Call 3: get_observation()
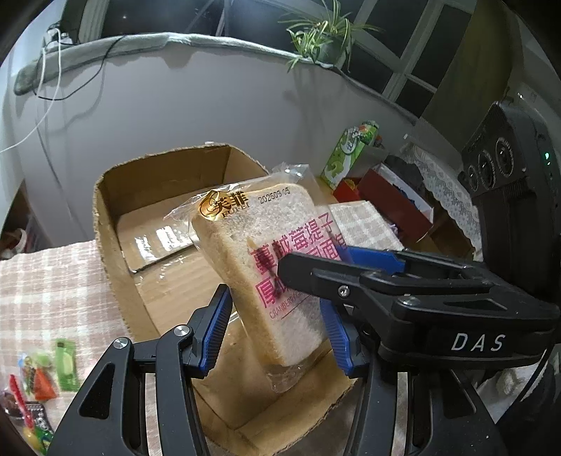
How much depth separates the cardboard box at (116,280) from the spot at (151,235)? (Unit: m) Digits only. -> 0.081
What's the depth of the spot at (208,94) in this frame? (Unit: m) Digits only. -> 0.423
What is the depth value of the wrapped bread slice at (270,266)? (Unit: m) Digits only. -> 0.118
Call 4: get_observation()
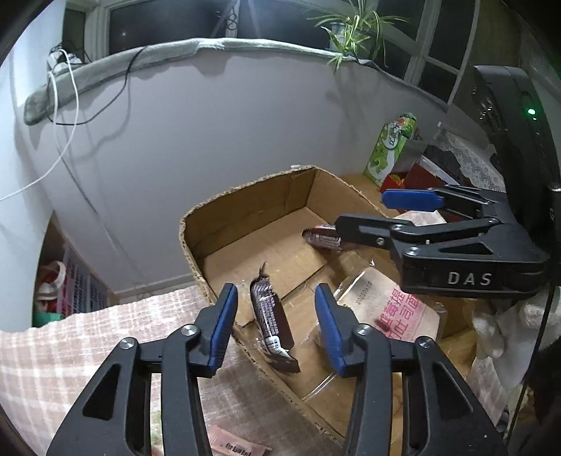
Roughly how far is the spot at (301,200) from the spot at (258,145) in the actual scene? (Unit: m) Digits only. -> 0.342
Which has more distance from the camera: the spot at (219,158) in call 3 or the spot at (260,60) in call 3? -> spot at (260,60) in call 3
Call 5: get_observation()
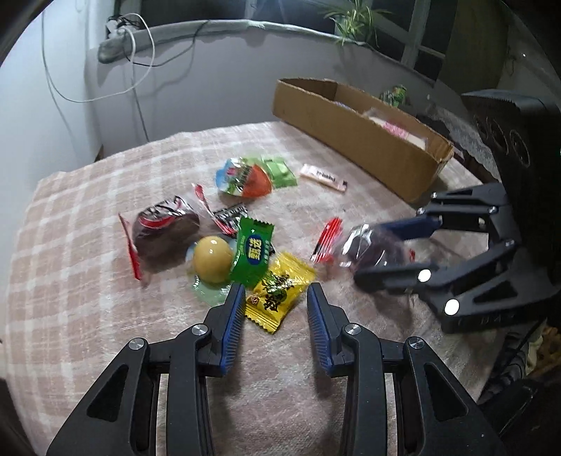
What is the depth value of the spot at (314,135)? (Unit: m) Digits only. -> 0.259
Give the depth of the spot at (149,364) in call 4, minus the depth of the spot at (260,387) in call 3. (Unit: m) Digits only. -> -0.073
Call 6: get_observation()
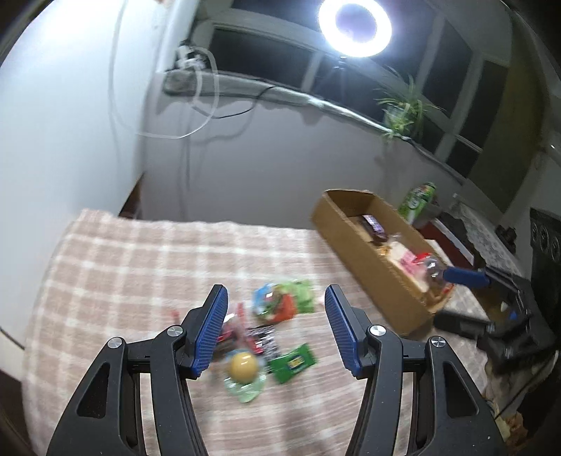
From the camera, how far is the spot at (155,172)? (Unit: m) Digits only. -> 0.581
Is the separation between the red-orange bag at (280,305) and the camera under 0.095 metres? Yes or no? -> no
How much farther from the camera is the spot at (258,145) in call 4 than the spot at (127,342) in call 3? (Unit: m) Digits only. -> 0.461
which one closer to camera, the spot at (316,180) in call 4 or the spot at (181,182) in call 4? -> spot at (316,180) in call 4
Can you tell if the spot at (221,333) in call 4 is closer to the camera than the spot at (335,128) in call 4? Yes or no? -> yes
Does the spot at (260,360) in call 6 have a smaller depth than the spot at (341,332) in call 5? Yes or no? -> no
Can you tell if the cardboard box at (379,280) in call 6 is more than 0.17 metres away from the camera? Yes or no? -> yes
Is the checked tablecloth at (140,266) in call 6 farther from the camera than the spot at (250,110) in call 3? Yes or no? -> no
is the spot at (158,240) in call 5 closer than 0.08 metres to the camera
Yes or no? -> no
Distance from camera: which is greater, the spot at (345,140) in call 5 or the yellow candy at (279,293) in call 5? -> spot at (345,140) in call 5
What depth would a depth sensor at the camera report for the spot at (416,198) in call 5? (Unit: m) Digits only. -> 0.194
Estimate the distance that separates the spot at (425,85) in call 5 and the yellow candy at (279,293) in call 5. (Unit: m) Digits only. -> 1.316
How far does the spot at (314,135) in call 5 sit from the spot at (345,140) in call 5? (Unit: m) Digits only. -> 0.050
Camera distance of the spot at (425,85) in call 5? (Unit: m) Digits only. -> 0.747
